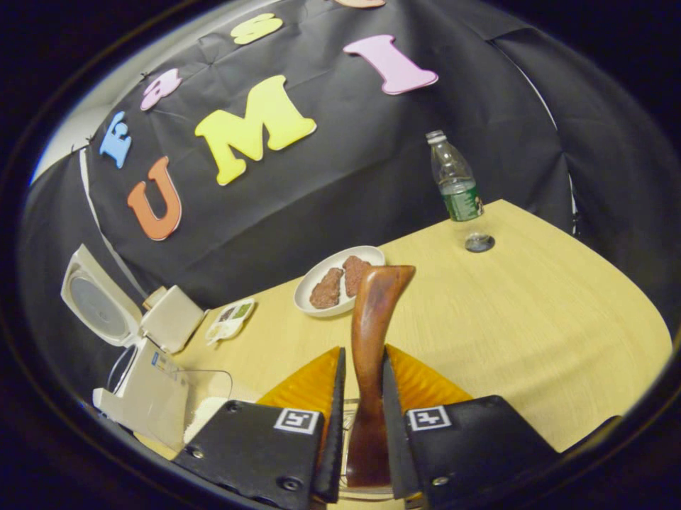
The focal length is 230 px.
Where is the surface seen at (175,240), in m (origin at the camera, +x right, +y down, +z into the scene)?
(-0.591, -0.061, 0.646)

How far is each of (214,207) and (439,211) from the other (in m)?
0.694

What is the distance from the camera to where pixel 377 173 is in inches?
21.74

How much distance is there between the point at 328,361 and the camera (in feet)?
0.411

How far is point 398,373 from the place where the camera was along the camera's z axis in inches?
4.15

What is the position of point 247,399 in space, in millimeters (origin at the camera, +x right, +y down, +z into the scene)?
(-148, 247, 256)

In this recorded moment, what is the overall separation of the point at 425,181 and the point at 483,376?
1.754 ft

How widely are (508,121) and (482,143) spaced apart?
0.140 metres

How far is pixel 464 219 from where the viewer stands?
1.052ft

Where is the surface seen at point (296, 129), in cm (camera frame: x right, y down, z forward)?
(-13.0, -39.4, 52.8)

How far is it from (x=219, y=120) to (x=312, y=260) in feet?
2.041

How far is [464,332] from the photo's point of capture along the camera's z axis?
0.212 meters

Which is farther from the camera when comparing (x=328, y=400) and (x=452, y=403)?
(x=328, y=400)

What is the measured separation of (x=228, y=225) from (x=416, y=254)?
57.7cm

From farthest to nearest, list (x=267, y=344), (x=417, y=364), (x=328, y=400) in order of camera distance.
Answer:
(x=267, y=344) → (x=417, y=364) → (x=328, y=400)

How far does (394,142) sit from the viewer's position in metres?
0.504

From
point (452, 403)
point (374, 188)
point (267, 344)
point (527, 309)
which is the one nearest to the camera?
point (452, 403)

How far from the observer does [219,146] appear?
22.26 inches

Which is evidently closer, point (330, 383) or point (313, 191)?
point (330, 383)

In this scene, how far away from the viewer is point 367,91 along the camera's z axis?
17.46 inches

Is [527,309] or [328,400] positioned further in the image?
[527,309]

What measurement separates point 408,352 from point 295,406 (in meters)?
0.190

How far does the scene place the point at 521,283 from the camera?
0.218 metres
